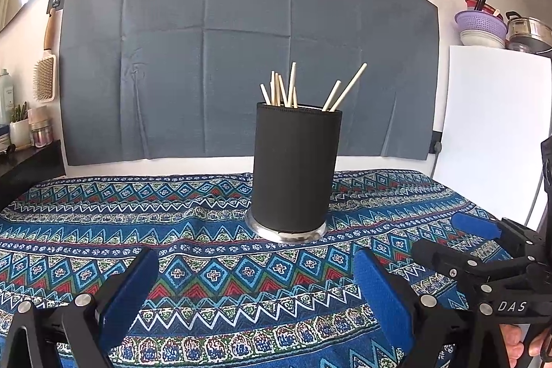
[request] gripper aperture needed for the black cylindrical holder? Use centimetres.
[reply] Approximately 10.0 centimetres
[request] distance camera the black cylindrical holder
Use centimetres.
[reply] Approximately 26.9 centimetres
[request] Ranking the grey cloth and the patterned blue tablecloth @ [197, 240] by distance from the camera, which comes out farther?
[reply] The grey cloth
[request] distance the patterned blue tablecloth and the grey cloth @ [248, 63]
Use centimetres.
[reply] Approximately 41.6 centimetres
